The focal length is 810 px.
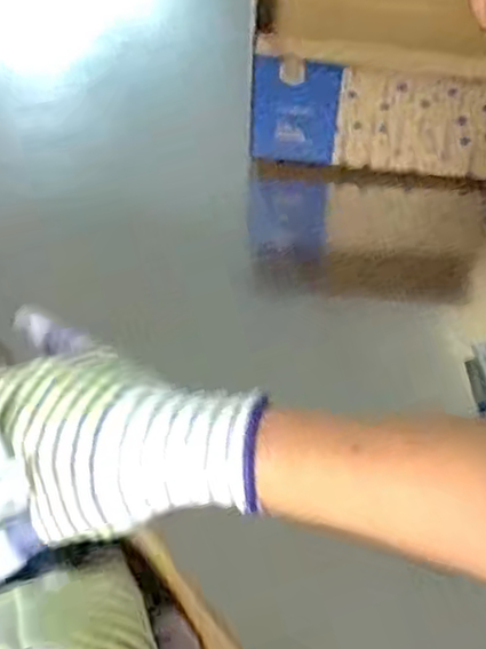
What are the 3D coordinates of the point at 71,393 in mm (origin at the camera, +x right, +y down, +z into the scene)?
(-74, 29, 353)

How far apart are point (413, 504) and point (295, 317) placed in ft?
1.71

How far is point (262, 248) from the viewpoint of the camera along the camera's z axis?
2.672 ft

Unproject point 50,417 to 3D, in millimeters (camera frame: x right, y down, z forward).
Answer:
(-81, 39, 348)

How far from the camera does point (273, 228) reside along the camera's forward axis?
2.648ft

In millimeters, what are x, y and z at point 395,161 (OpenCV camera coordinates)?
(142, -152, 746)

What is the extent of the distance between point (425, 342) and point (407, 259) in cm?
9.4

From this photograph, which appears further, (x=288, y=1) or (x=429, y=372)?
(x=429, y=372)

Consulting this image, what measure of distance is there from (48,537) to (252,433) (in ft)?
0.33

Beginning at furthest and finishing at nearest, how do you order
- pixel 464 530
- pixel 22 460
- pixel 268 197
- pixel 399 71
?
pixel 268 197 → pixel 399 71 → pixel 22 460 → pixel 464 530

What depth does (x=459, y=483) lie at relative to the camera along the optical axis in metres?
0.31

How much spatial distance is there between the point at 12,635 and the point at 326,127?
537 mm

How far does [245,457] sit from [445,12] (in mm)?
534

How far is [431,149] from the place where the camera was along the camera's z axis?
732mm

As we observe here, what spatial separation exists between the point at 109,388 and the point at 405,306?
20.17 inches

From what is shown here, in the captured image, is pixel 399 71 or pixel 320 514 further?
pixel 399 71

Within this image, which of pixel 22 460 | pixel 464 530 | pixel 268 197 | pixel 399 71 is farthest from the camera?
pixel 268 197

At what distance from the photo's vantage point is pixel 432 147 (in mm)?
731

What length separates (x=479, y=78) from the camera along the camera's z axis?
0.68 metres

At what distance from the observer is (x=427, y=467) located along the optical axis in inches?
12.33

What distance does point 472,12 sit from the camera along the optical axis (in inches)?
27.49

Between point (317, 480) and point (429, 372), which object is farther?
point (429, 372)

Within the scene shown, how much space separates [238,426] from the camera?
333mm
